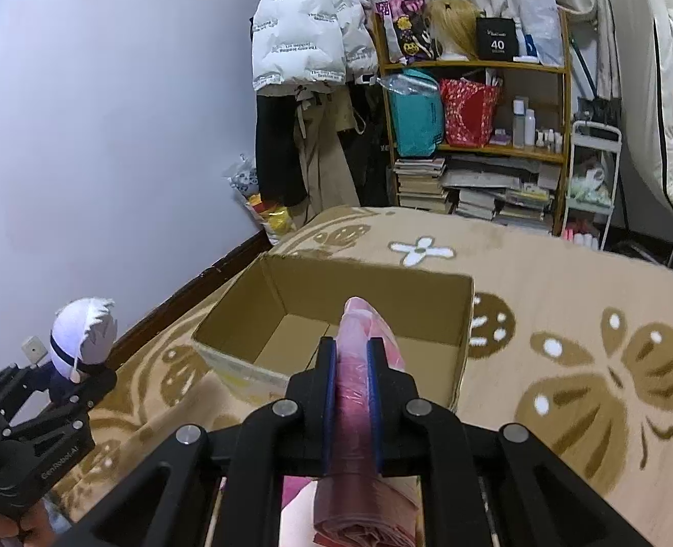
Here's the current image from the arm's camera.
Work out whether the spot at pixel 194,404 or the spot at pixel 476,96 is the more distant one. That would be the spot at pixel 476,96.
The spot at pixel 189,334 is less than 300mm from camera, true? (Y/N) N.
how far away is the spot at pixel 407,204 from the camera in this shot About 1247mm from the camera.
